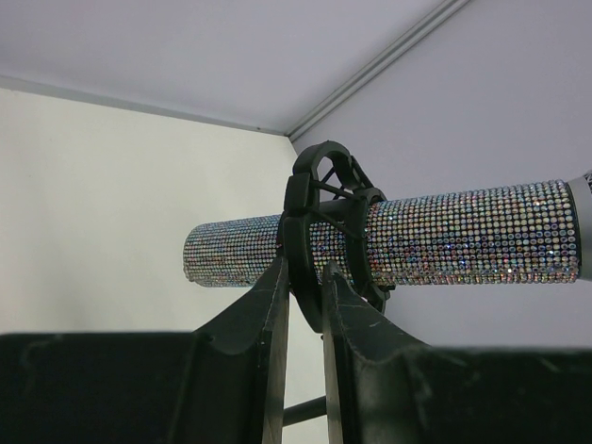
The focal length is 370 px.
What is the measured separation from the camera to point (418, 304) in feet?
2.884

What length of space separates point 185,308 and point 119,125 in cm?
29.2

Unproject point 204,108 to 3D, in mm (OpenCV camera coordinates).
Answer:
(-184, -226, 739)

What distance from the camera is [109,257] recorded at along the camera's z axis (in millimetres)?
444

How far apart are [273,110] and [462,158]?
0.440 m

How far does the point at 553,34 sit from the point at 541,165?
0.803ft

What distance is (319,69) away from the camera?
0.800m

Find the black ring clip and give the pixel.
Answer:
(320, 218)

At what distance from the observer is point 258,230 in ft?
0.613

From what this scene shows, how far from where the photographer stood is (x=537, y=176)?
0.717 m

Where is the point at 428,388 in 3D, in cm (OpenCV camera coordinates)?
(1.1, 1.4, 3.1)

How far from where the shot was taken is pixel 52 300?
37.5 centimetres

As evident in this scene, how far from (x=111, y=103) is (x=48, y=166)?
184mm

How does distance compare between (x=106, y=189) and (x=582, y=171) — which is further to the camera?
(x=582, y=171)

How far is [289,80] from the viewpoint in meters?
0.788

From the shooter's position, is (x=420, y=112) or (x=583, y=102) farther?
(x=420, y=112)

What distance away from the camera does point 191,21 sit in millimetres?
532
